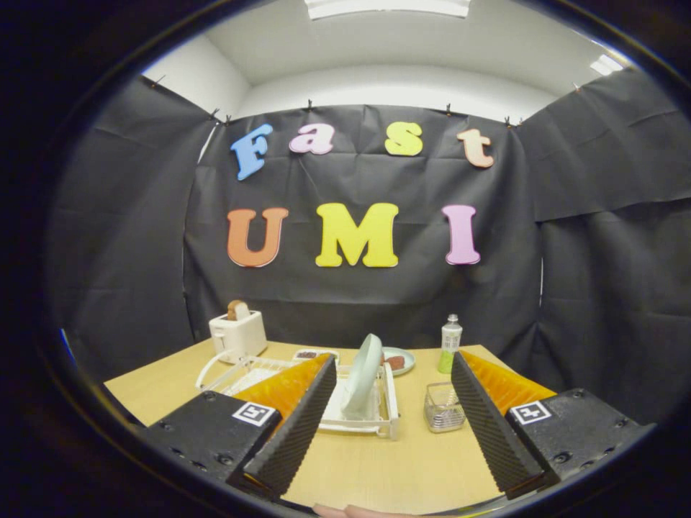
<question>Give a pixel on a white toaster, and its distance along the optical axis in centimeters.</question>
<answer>(238, 334), 63.7 centimeters</answer>
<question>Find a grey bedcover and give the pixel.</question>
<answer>not in view</answer>
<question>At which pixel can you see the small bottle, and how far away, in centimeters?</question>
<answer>(450, 344), 55.9 centimeters</answer>
